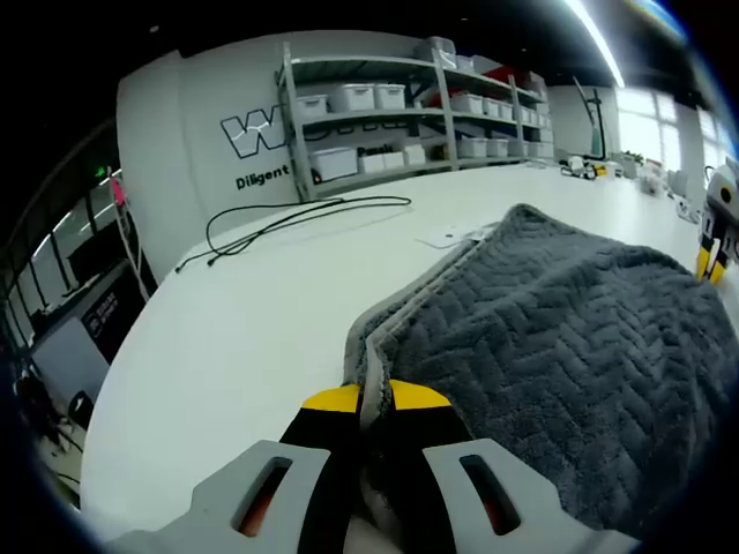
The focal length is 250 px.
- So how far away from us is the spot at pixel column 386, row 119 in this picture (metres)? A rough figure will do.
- Approx. 2.40 metres.
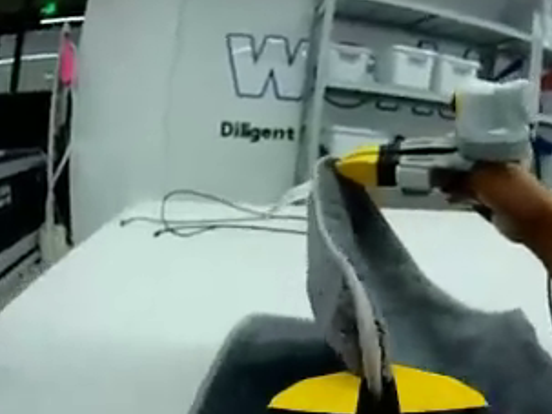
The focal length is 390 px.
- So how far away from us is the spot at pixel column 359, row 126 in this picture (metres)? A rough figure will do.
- Approx. 2.80 metres.
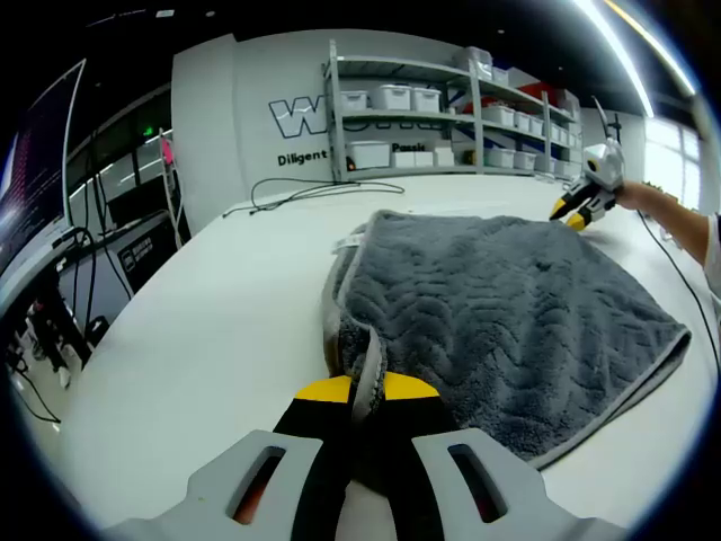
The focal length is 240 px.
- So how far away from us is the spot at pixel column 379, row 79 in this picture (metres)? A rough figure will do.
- Approx. 2.07 metres.
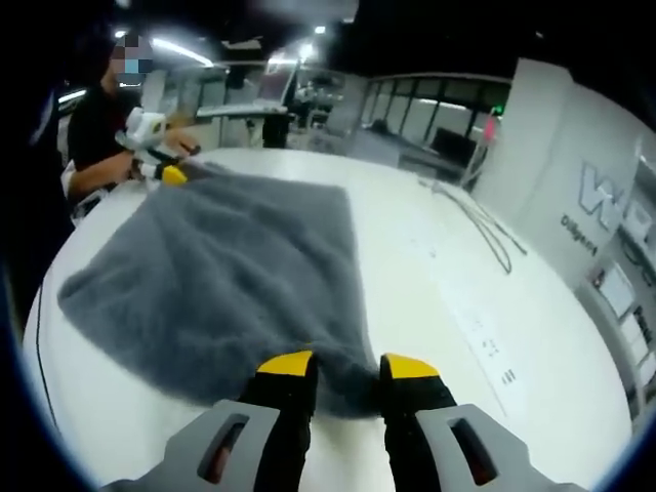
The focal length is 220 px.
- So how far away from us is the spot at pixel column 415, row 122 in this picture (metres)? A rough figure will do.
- Approx. 3.82 metres.
